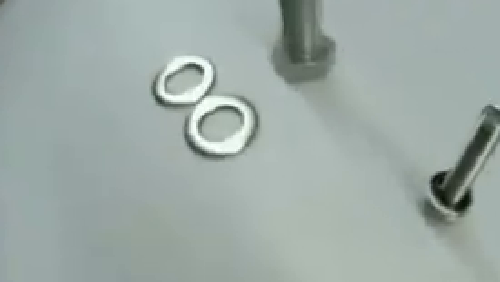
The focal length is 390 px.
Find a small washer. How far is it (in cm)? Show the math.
Location: (231, 144)
Endpoints: (186, 127), (255, 127)
Size in pixels = 255 - 186 = 69 px
Actual size ≈ 3.4 cm
Distance = focal length · actual size / size in pixels = 390 · 3.4 / 69 = 19.2 cm
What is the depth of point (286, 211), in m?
0.16
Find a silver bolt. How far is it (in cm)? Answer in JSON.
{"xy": [450, 188], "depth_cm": 13.5}
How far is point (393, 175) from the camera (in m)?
0.16
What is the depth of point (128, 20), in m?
0.24
